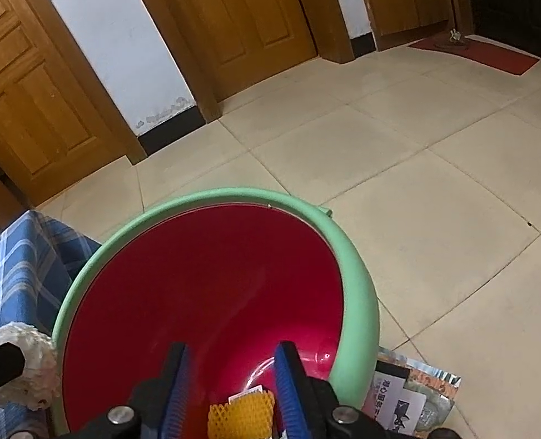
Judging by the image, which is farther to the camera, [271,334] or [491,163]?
[491,163]

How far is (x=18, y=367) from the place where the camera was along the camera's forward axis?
0.125 m

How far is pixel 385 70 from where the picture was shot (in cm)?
163.9

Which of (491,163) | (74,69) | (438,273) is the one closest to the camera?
(438,273)

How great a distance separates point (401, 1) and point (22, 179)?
2621 mm

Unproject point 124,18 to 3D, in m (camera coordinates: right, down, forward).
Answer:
(-0.630, -0.964, 1.286)

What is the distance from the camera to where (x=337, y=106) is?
4.807ft

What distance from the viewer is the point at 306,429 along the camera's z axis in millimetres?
73

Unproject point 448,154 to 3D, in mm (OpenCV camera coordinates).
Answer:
(607, -236, 1036)

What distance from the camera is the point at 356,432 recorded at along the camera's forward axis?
6.8 centimetres

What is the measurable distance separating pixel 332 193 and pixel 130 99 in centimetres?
111.0

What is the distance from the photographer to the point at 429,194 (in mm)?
932

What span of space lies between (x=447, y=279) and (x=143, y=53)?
1.540 meters

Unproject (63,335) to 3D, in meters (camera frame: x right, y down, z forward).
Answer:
(-0.167, 0.091, 0.228)

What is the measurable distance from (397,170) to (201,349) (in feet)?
2.946

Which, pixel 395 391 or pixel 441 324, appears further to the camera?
pixel 441 324

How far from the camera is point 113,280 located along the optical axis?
27.2 centimetres

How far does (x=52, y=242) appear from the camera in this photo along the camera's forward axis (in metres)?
0.379

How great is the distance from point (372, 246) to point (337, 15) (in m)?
1.502

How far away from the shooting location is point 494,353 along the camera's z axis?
1.833ft

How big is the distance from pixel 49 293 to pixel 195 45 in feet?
5.728

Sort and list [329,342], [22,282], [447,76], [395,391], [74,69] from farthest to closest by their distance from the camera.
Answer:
[447,76], [74,69], [329,342], [395,391], [22,282]

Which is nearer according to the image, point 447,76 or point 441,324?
point 441,324
